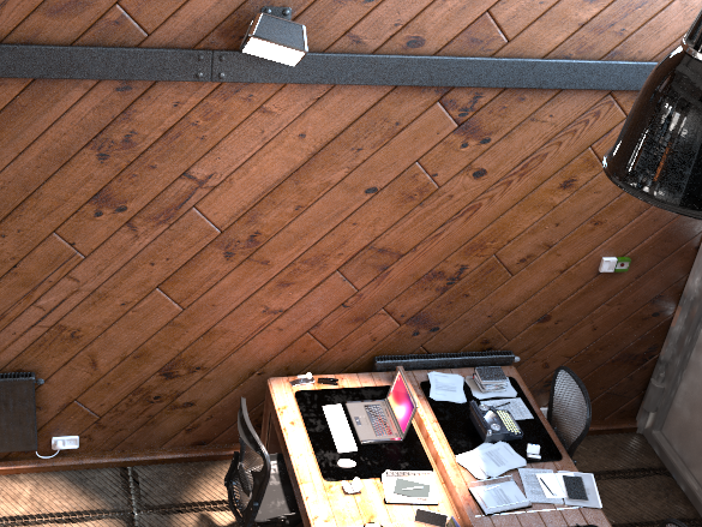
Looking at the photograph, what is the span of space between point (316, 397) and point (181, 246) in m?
1.31

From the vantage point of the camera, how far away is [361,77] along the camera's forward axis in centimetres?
597

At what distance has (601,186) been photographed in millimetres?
6853

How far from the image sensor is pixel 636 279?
24.2 ft

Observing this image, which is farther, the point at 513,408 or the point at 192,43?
the point at 513,408

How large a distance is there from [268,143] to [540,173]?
68.7 inches

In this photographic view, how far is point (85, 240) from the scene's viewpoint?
20.1 feet

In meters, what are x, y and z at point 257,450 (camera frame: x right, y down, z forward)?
(-0.52, 1.04, 5.83)

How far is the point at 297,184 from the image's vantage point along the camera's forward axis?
20.6 feet

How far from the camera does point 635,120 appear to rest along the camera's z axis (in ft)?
8.62

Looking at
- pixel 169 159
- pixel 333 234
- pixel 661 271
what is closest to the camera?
pixel 169 159

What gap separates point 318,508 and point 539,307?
2.27 meters

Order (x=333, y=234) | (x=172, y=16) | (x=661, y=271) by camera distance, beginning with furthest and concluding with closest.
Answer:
(x=661, y=271), (x=333, y=234), (x=172, y=16)

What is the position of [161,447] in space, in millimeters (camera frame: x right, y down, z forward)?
(-1283, 1241, 7099)

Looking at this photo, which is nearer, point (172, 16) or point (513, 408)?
point (172, 16)

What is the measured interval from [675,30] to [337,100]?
2.03m

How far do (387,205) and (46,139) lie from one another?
204 centimetres

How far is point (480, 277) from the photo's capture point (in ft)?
23.0

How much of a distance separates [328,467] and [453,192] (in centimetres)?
184

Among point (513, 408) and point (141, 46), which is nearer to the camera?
point (141, 46)

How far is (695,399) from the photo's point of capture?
754cm

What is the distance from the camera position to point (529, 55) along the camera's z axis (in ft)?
20.4

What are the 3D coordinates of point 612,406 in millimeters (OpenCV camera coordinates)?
(1953, 1069, 7968)
